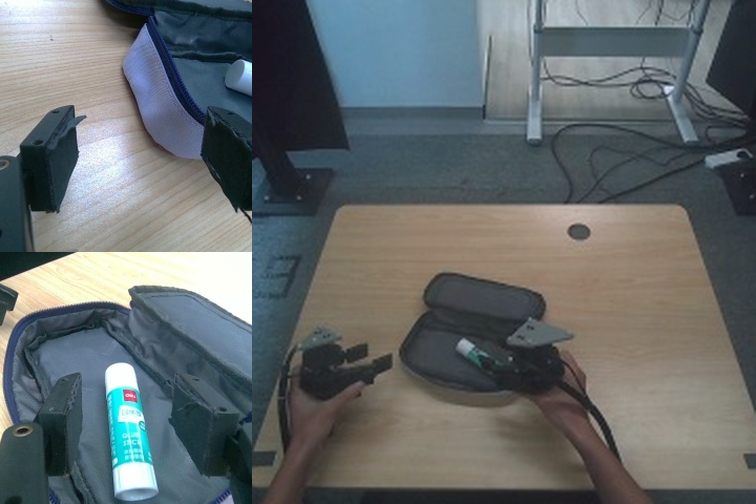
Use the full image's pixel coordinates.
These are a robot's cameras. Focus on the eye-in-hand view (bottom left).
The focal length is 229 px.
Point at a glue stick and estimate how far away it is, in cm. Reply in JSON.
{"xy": [128, 430], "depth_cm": 14.7}
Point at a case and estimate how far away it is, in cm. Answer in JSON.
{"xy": [44, 364], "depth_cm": 21.9}
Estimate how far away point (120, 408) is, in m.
0.158
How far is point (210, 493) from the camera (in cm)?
14.1
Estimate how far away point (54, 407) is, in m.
0.075
